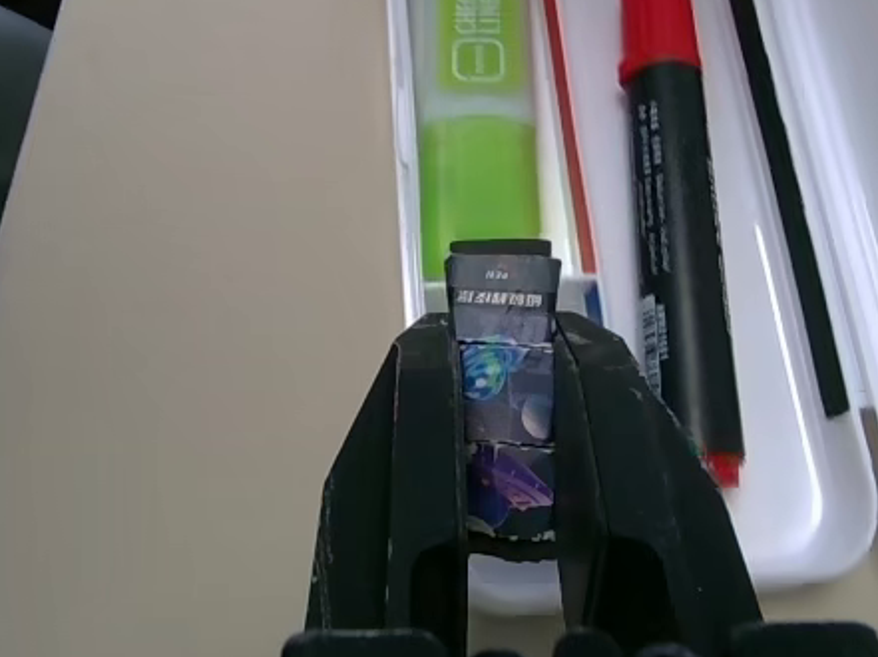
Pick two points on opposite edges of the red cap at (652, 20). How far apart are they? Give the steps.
Real size ≈ 1.6 cm
Endpoints: (622, 25), (691, 15)
Size in pixels = √((691 - 622)² + (25 - 15)²) = 70 px
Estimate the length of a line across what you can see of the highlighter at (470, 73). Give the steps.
Real size ≈ 2.5 cm
Endpoints: (417, 75), (528, 71)
Size in pixels = √((528 - 417)² + (75 - 71)²) = 111 px
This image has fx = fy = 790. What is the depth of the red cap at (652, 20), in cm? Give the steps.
Depth = focal length · real size / size in pixels = 790 · 1.6 / 70 = 18.1 cm
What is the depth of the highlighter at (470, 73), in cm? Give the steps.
Depth = focal length · real size / size in pixels = 790 · 2.5 / 111 = 17.8 cm
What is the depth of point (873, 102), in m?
0.16
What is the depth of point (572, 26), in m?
0.19
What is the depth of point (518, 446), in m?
0.11
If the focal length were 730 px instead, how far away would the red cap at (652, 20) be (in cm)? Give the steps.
Depth = focal length · real size / size in pixels = 730 · 1.6 / 70 = 16.7 cm
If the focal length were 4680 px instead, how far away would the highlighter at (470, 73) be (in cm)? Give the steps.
Depth = focal length · real size / size in pixels = 4680 · 2.5 / 111 = 105.4 cm
